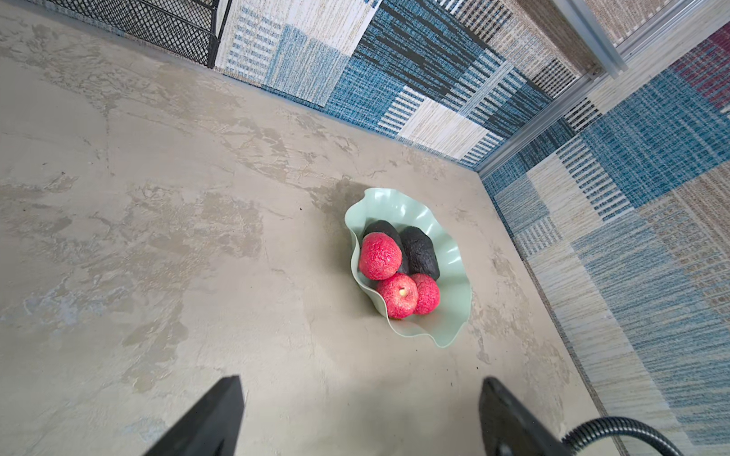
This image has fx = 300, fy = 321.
Between the spot at x=398, y=12 and the spot at x=653, y=418, the one lying at greater depth is the spot at x=653, y=418.
The estimated depth of the spot at x=21, y=197 from the camera is 26.1 centimetres.
Along the camera's viewing axis, the spot at x=214, y=43 is 38.9 centimetres out.
The scene depth at the spot at x=32, y=92 is 30.7 centimetres.
The z-distance from the camera to the spot at x=20, y=316 is 22.7 centimetres.
